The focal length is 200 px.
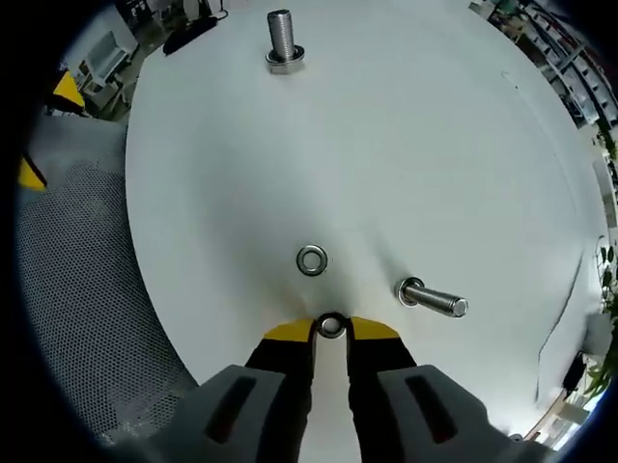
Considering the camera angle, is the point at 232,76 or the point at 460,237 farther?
the point at 232,76

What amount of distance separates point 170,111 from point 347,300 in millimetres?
264

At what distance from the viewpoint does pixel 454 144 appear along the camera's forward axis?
14.6cm

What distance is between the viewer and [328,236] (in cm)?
13.4

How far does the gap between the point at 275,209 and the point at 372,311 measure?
9.5cm

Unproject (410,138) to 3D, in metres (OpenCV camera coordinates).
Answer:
(0.073, -0.076, 0.145)

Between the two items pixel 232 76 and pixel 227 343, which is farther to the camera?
pixel 232 76

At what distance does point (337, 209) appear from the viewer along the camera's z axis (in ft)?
0.45

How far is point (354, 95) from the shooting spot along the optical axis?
15.1 centimetres

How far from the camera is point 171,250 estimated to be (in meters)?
0.13

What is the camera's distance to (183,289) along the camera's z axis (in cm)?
12.8

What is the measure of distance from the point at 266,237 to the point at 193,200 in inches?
2.79

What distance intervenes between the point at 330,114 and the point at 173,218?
15.6 cm

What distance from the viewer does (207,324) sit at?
12.5cm

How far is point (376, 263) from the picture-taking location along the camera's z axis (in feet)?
0.43

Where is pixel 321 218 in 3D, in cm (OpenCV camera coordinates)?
(-0.1, -0.8, 13.6)

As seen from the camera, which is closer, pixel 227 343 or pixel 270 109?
pixel 227 343
